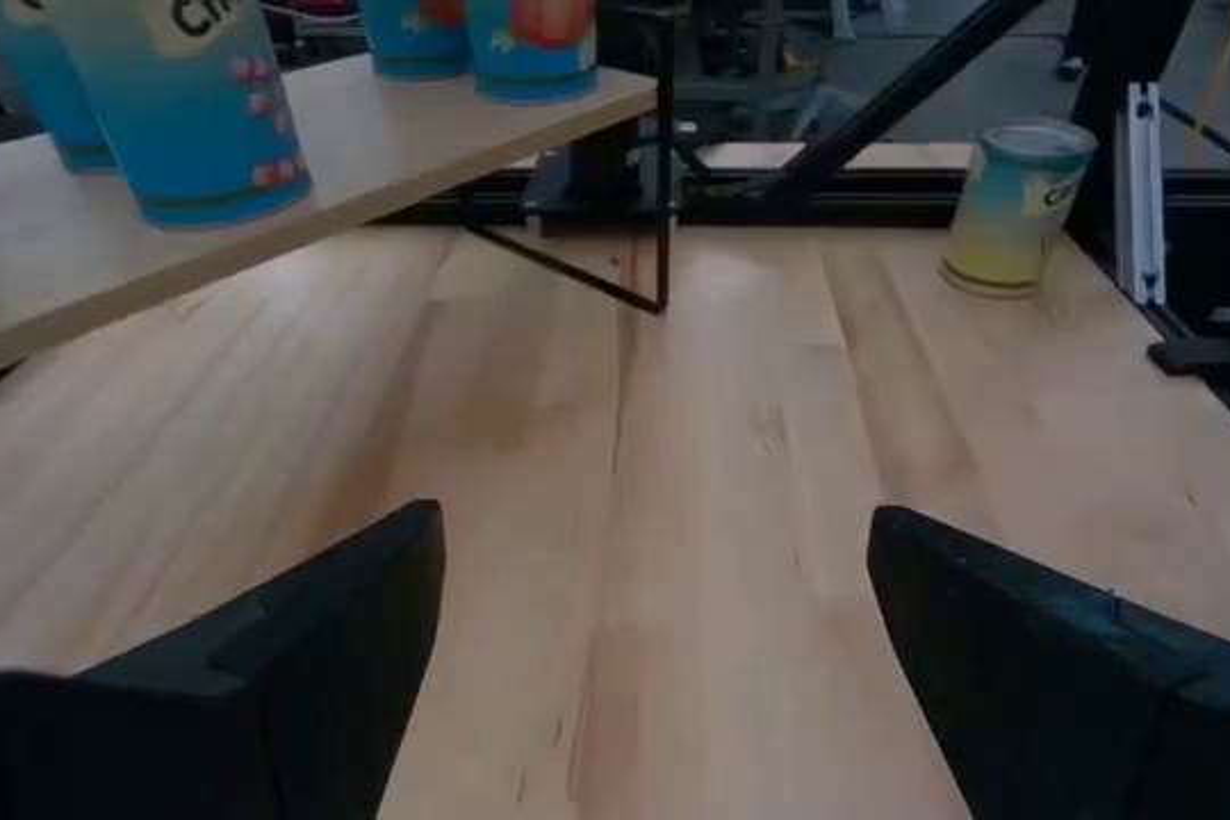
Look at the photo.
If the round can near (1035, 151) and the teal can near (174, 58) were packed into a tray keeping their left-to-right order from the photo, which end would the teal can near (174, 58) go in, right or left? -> Left.
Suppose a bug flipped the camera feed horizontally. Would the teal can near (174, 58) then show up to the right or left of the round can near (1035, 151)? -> Right.
